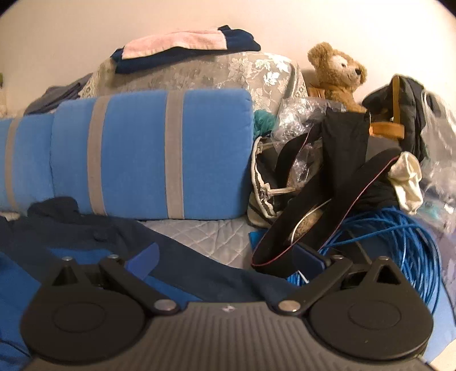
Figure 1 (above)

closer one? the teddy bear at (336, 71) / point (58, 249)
point (58, 249)
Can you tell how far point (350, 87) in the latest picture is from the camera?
0.592 meters
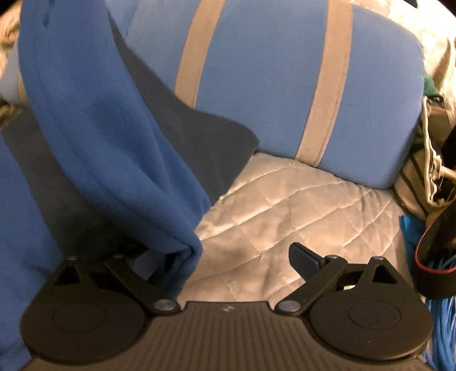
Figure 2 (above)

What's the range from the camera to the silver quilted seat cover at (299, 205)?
0.253 meters
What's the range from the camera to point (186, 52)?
0.312 meters
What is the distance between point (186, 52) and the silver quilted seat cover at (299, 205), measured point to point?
0.313 meters
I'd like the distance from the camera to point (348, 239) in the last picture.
0.230 meters
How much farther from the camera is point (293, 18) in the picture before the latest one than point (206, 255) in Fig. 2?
0.387 meters
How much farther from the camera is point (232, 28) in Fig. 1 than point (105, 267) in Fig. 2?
0.546 meters
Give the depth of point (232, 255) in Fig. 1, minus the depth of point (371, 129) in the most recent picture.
0.189 meters
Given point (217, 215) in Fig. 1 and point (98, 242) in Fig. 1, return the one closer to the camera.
point (98, 242) in Fig. 1
